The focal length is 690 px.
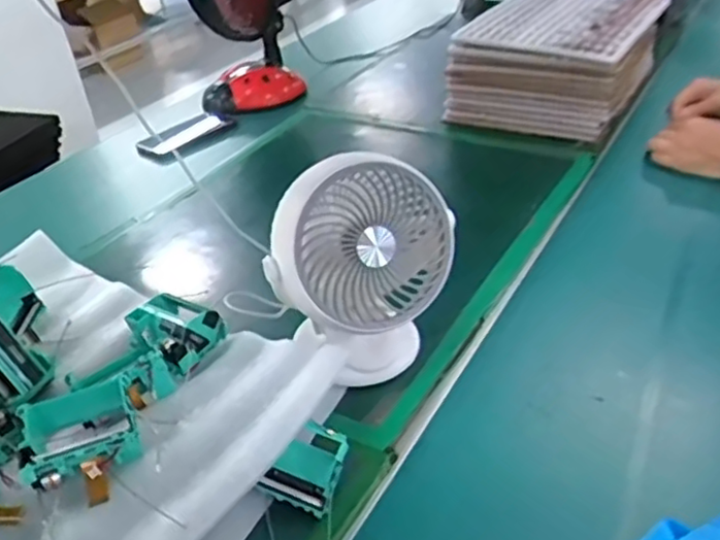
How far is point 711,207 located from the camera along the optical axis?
0.866 m

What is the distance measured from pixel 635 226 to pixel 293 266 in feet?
2.007

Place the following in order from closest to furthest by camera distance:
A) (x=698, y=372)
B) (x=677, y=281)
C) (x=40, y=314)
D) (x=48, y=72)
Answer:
(x=40, y=314) < (x=677, y=281) < (x=698, y=372) < (x=48, y=72)

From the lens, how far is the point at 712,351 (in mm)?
1083

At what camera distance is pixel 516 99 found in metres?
1.089

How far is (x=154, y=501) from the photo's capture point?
1.371 ft

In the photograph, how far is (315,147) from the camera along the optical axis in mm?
1237

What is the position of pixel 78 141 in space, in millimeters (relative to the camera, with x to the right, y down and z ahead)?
(-724, -331, 1774)

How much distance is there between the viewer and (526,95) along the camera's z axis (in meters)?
1.080

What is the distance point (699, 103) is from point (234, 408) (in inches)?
37.13

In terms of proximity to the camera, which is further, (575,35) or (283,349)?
(575,35)

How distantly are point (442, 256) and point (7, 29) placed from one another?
1.455 m

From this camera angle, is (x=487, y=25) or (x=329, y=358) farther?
(x=487, y=25)

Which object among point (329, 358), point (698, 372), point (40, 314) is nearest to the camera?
point (329, 358)

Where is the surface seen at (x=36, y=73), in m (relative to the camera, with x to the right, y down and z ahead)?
(-0.785, -0.477, 1.672)

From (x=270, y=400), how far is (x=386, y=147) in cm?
72.9

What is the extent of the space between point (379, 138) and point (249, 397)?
0.730 meters

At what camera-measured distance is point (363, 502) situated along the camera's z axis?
52.0 centimetres

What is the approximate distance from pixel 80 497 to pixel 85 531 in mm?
26

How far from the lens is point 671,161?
1.015m

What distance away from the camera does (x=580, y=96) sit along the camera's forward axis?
1.038 m

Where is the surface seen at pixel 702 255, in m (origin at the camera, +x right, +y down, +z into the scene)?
(0.467, -0.020, 0.938)

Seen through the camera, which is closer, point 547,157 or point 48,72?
point 547,157
